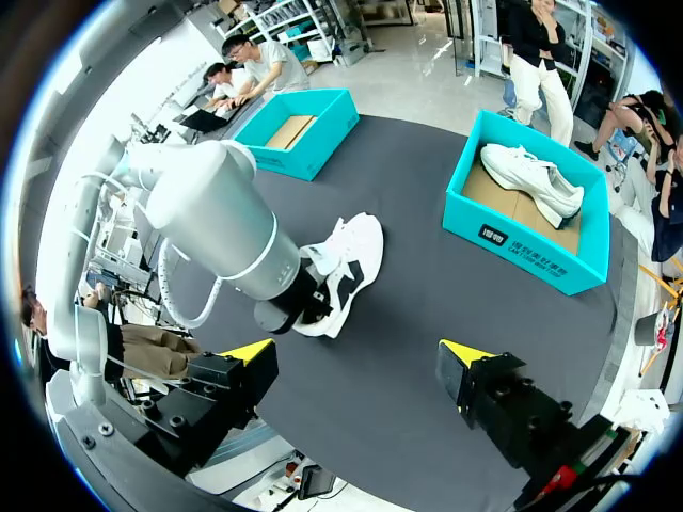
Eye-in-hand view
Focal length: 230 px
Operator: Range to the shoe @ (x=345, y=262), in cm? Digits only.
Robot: 46.4
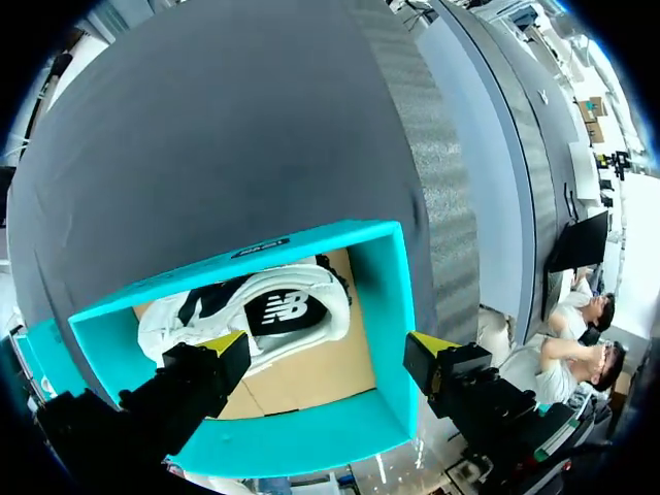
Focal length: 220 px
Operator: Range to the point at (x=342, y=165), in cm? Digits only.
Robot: 27.3
